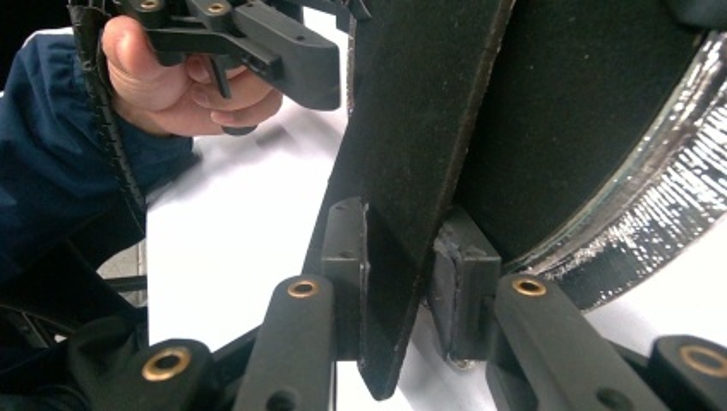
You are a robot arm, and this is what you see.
Query: What distance is the point at (393, 48) from the camera at (millimetres)? Just the number.
Result: 108
Query: Could you estimate how far the point at (180, 309) is from the camera (millimetres)? Just the number.
Result: 193
Query: Is the point at (64, 232) at a shallower depth than the point at (270, 19)? (Y/N)
Result: N
Query: Could you estimate how far the point at (357, 53) is from the camera (millimetres)? Just the number.
Result: 155
